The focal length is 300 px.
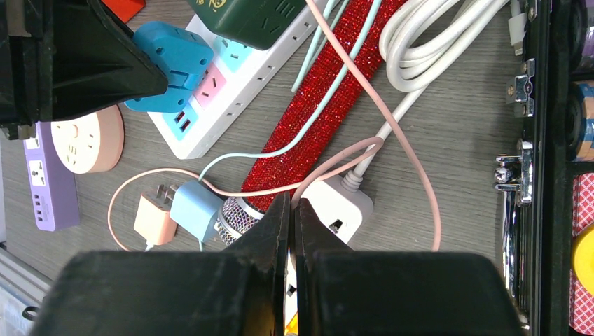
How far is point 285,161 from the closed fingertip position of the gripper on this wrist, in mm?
75

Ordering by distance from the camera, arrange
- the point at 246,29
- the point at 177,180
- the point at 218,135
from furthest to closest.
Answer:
1. the point at 177,180
2. the point at 218,135
3. the point at 246,29

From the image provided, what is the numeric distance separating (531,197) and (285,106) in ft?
0.585

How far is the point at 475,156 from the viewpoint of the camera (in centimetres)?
19.7

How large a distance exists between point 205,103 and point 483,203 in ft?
0.728

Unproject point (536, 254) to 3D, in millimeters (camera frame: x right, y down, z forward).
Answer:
(125, 45, 157)

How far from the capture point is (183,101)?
9.81 inches

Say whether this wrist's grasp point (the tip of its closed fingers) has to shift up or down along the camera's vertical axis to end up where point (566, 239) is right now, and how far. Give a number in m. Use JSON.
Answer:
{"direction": "down", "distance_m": 0.021}

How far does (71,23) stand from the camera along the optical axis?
0.141 metres

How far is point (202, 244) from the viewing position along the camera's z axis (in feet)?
1.041

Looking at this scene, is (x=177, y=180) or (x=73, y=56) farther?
(x=177, y=180)

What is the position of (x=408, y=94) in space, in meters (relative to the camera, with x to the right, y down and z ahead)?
(0.072, -0.049, 0.199)

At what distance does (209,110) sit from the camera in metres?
0.254

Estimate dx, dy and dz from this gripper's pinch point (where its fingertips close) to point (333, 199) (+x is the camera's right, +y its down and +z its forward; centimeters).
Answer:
(2.8, 0.5, 6.3)

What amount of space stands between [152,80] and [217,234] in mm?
164

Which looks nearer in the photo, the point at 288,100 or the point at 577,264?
the point at 577,264

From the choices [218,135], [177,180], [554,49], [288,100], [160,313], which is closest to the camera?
[160,313]

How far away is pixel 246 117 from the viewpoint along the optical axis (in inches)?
10.77

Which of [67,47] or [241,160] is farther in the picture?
[241,160]

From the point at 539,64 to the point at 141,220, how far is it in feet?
1.138

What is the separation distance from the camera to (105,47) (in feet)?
0.531

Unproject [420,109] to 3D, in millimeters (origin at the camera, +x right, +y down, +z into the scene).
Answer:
(84, -41, 208)

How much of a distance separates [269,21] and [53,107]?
13.0cm

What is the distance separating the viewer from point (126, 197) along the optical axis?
0.367m

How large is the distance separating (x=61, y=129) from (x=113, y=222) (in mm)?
128

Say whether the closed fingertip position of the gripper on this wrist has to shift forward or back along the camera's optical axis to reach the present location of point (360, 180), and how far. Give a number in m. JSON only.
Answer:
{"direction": "forward", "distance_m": 0.071}

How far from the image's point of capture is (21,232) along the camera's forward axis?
50.8 centimetres
